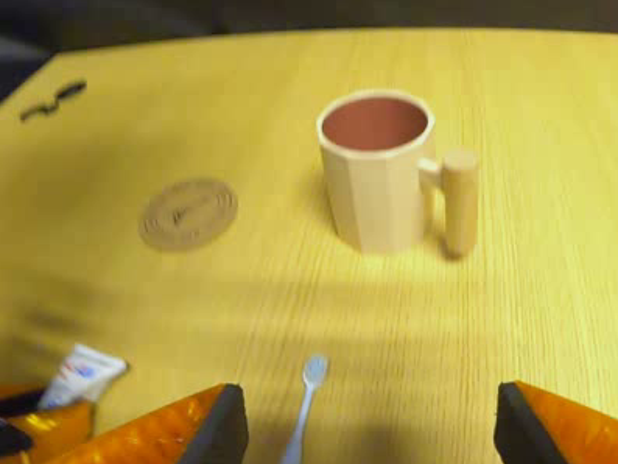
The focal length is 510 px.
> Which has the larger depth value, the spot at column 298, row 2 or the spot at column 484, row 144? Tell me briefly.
The spot at column 298, row 2, I'd say.
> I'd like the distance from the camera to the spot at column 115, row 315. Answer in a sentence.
The camera is 35.7 cm from the spot at column 115, row 315.
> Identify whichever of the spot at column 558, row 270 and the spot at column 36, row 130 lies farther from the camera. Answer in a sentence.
I think the spot at column 36, row 130.
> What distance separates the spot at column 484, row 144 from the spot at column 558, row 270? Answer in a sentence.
That's roughly 15.9 cm.
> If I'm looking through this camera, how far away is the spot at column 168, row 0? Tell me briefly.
Around 59.5 cm.
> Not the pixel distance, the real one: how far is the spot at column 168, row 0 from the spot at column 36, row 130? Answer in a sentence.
I get 27.2 cm.
